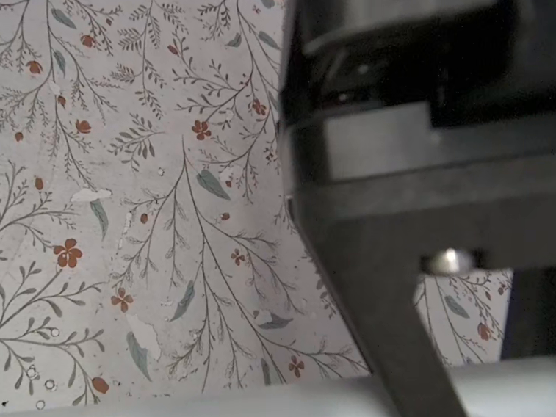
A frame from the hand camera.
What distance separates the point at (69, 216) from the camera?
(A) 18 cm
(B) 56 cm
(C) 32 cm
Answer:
(C) 32 cm
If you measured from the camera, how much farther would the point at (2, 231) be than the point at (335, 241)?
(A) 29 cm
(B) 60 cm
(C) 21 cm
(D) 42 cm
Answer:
(C) 21 cm
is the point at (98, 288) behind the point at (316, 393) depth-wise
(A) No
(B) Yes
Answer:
(B) Yes
